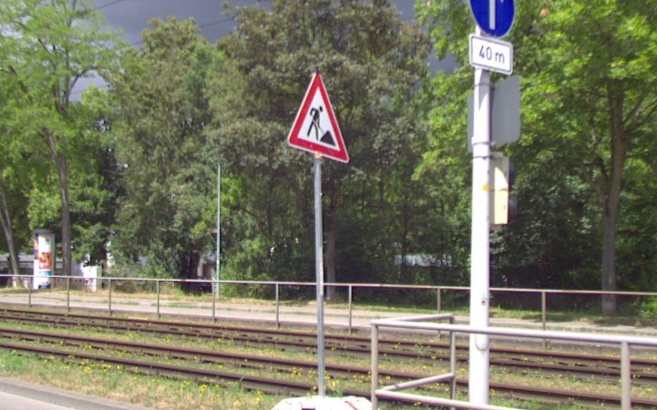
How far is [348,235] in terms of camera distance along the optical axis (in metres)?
30.0

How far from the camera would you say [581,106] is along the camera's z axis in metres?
18.7

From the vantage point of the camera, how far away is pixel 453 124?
19030 mm

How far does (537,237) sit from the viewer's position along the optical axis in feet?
93.0

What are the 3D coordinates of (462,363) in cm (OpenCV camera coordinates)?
(197, 227, 1081)

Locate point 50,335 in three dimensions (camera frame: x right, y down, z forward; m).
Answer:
(-5.78, 2.64, 14.86)

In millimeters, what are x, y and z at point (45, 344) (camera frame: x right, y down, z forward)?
(-5317, 2549, 13419)

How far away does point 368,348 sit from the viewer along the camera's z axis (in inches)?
540

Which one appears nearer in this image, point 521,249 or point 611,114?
point 611,114

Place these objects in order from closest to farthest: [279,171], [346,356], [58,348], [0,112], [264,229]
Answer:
1. [346,356]
2. [58,348]
3. [279,171]
4. [264,229]
5. [0,112]

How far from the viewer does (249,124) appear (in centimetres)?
2310

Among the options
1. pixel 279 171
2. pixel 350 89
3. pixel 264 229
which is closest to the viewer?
pixel 350 89

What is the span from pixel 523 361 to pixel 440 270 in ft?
66.7

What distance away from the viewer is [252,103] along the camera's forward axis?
92.0 ft

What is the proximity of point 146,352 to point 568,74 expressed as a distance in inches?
478

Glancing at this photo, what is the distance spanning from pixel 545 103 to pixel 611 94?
3061 millimetres

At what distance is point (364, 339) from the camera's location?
1370cm

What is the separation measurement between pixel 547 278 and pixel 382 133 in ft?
37.0

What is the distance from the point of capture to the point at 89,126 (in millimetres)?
47077

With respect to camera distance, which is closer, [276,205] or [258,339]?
[258,339]

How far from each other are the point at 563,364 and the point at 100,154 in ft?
135

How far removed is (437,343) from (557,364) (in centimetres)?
233

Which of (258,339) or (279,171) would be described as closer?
(258,339)
